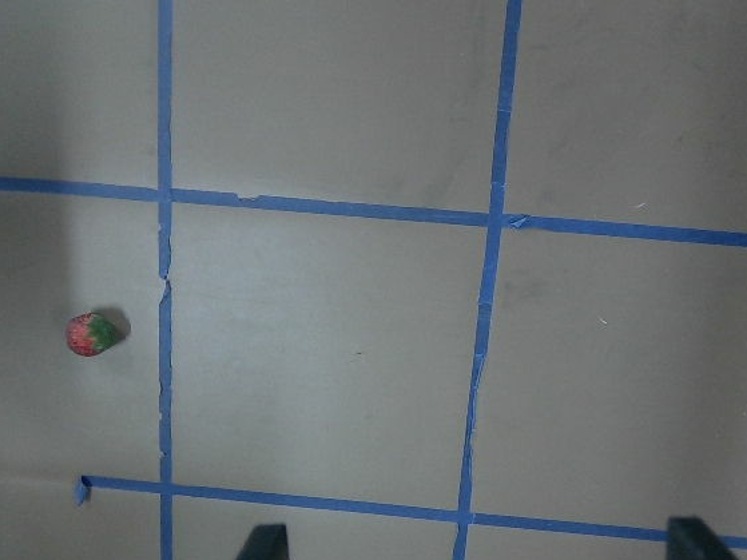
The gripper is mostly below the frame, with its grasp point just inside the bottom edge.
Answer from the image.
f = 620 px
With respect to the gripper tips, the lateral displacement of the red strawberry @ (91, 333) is 26 centimeters left.
